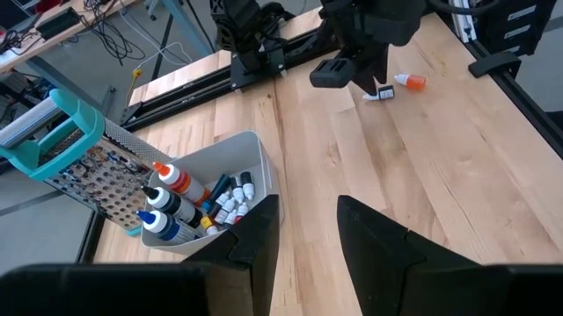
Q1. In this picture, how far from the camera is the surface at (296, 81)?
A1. 57.5 cm

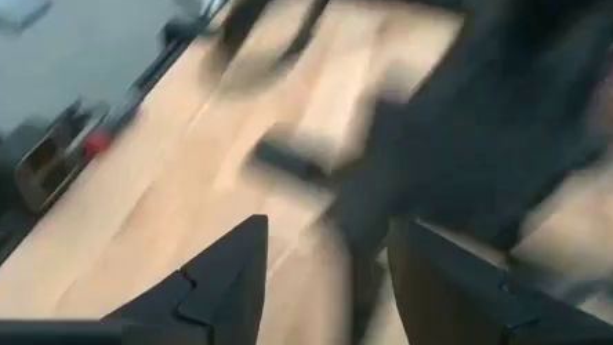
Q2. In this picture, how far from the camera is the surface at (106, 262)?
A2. 30.1 cm

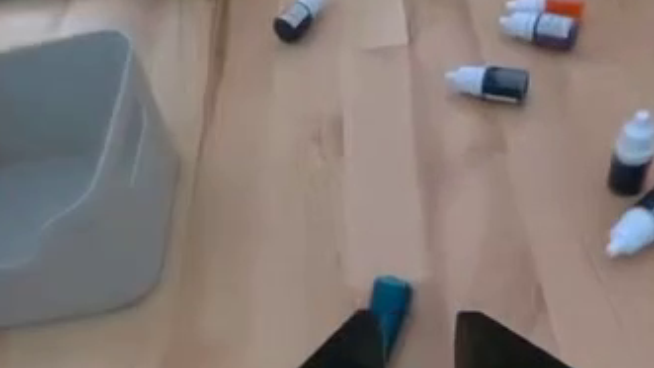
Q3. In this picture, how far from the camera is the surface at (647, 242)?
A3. 29.0 cm

